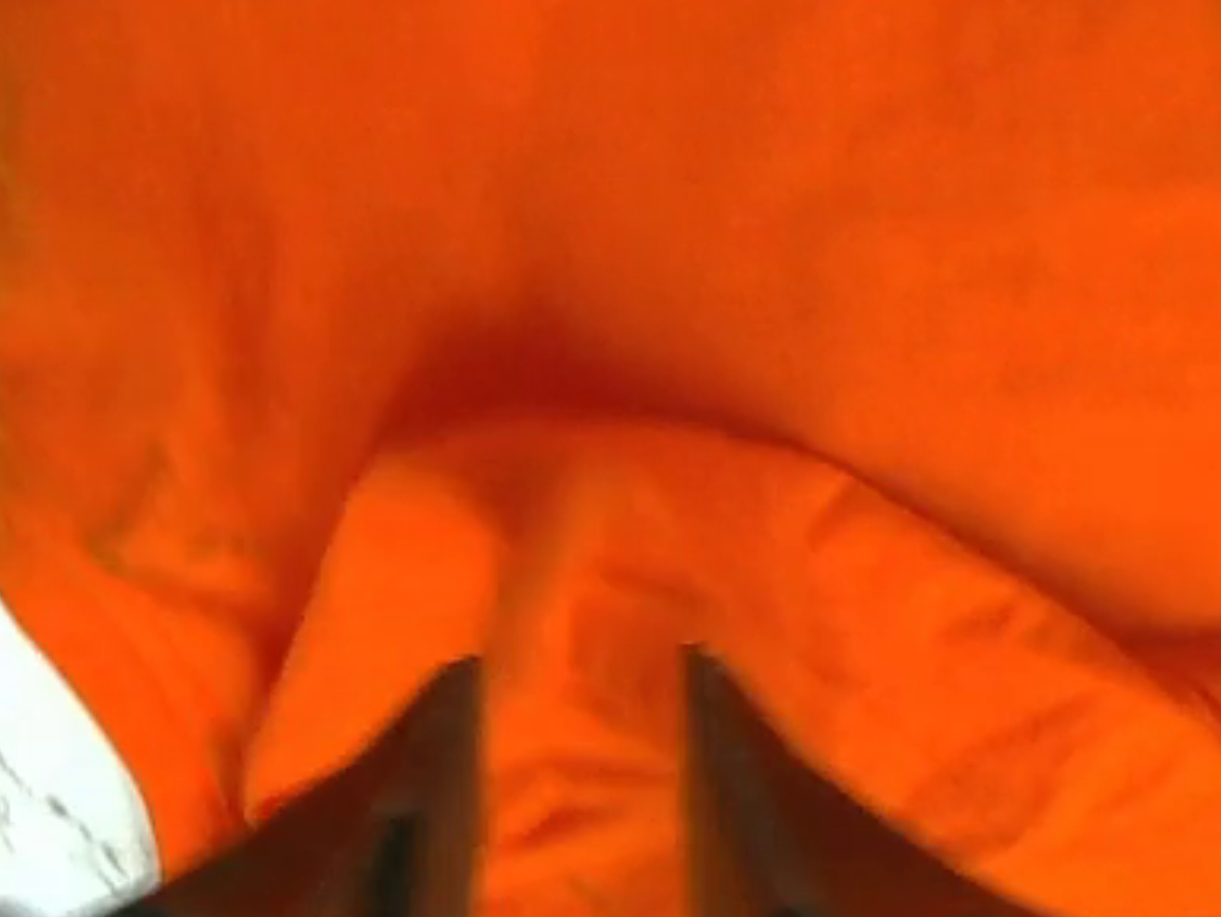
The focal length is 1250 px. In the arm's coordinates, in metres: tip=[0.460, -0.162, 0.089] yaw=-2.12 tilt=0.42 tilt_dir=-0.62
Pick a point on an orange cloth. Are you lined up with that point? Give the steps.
Orange cloth: pixel (943, 236)
Going straight down, the gripper lands at: (570, 449)
Gap right in the picture ≈ 0.062 m
Gap up in the picture ≈ 0.033 m
Picture right, in the arm's axes = (cos(yaw), sin(yaw)) = (cos(-2.12), sin(-2.12)) = (-0.522, -0.853)
Picture up, in the arm's axes = (-sin(yaw), cos(yaw)) = (0.853, -0.522)
Move = gap right × picture right + gap up × picture up = 0.062 × (-0.522, -0.853) + 0.033 × (0.853, -0.522) = (-0.004, -0.070) m
New position = tip + move = (0.460, -0.162) + (-0.004, -0.070) = (0.456, -0.232) m
Distance to move = √((-0.004)² + (-0.070)²) = 0.070 m
Lined up (within 0.02 m)? 0.070 ≥ 0.02, so no
